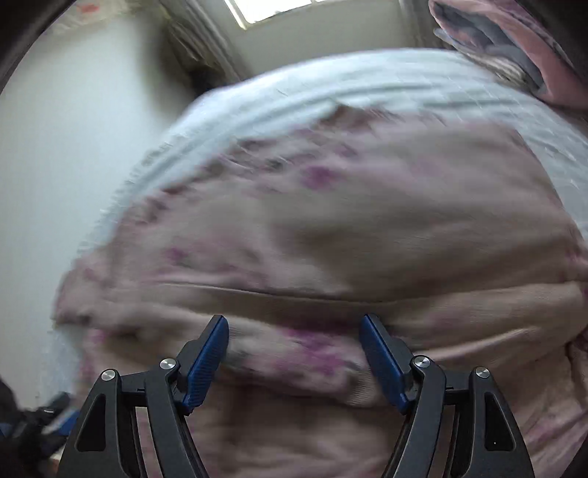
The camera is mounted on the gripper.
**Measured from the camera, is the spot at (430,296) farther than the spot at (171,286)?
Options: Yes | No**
No

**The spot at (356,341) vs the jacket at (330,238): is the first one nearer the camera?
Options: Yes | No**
Yes

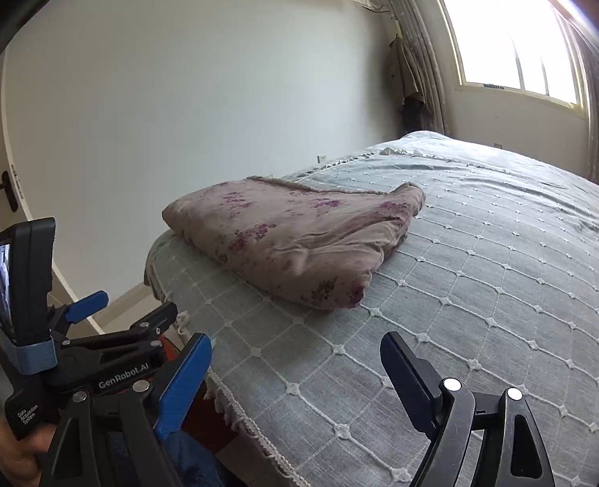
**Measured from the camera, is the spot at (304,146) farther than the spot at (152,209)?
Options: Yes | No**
Yes

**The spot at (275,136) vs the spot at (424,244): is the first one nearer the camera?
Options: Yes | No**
No

